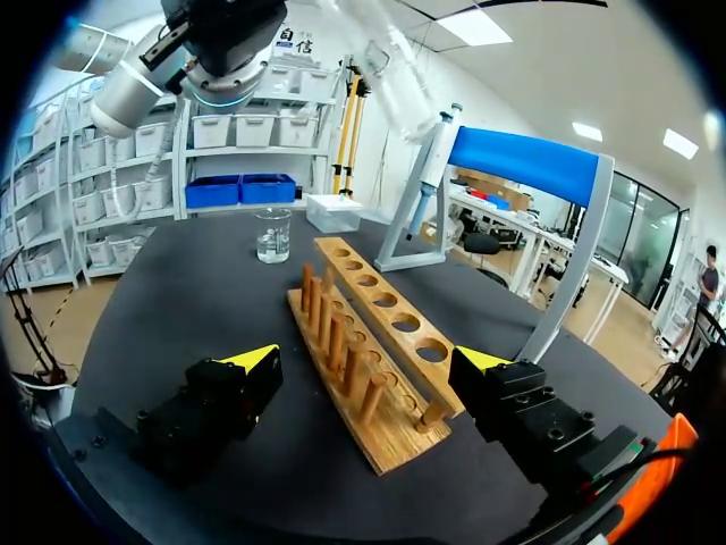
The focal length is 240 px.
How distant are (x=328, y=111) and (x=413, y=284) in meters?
1.953

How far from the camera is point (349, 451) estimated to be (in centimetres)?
14.3

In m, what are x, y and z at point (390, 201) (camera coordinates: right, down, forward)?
(0.280, -0.781, 2.849)

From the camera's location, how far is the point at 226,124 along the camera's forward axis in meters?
1.197

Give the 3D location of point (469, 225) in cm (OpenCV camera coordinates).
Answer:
(143.0, -56.8, 314.7)

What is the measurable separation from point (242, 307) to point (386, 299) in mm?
195

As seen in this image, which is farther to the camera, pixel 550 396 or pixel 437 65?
pixel 437 65

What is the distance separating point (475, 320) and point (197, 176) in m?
2.341

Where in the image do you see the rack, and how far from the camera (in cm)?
[374,341], 24.4 cm

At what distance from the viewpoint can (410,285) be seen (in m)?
0.392

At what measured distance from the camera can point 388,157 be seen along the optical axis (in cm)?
253.4

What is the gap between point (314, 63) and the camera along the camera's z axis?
5.429 ft

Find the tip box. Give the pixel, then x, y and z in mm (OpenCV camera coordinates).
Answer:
(332,210), at (-80, -125, 534)

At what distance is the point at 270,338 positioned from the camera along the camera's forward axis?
0.240 metres

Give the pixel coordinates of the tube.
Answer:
(389, 65)

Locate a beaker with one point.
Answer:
(272,235)

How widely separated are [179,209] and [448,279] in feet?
5.965

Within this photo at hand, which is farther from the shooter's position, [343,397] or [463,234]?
[463,234]

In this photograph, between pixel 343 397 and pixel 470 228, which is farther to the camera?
pixel 470 228

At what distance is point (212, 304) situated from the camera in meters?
0.267

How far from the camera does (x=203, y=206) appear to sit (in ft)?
4.507
